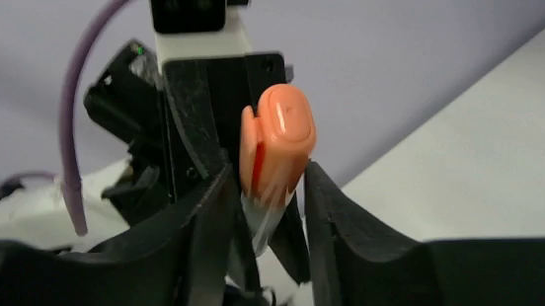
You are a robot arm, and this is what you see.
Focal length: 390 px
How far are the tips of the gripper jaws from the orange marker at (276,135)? 34mm
